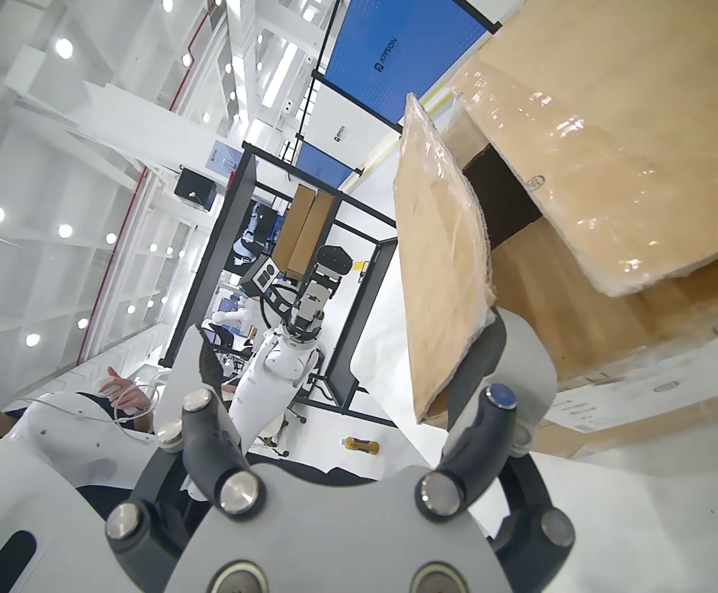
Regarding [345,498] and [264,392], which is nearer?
[345,498]

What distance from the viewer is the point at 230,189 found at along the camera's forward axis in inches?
33.02

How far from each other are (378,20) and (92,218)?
4717 mm

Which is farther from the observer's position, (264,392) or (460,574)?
(264,392)

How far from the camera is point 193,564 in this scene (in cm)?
4.7

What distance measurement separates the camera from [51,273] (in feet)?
11.723

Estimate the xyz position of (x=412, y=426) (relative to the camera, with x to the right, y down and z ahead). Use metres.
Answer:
(0.094, 0.186, 0.402)

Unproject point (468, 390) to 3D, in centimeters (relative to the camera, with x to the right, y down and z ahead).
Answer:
(3.8, 2.9, 8.6)

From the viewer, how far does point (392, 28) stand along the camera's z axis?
1.819 m

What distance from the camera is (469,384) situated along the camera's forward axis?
0.287ft

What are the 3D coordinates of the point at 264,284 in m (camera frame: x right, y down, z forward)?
(-0.136, -0.025, 0.437)

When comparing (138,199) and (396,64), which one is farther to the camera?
(138,199)

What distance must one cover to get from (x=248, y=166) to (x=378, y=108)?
244.6 centimetres

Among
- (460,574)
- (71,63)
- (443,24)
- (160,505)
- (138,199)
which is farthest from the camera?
(138,199)

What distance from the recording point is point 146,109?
2.950m

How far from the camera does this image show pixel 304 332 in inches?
18.37

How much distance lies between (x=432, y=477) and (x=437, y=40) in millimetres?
2723

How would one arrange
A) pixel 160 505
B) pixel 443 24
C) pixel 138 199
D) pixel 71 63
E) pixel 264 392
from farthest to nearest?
pixel 138 199, pixel 71 63, pixel 443 24, pixel 264 392, pixel 160 505

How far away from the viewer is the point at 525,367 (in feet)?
0.262

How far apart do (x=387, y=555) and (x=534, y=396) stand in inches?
2.34

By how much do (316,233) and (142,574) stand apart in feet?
3.147

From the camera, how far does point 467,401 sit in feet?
0.273

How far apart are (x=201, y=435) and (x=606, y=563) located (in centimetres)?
30.2
